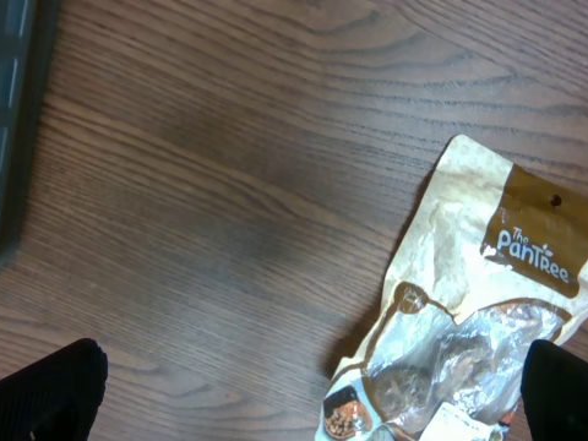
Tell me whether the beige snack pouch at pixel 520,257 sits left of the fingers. No
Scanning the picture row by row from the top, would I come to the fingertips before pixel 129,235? No
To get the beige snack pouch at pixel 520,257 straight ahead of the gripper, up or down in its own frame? down
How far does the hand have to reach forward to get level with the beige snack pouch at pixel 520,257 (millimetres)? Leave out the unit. 139
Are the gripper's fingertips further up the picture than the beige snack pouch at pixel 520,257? No
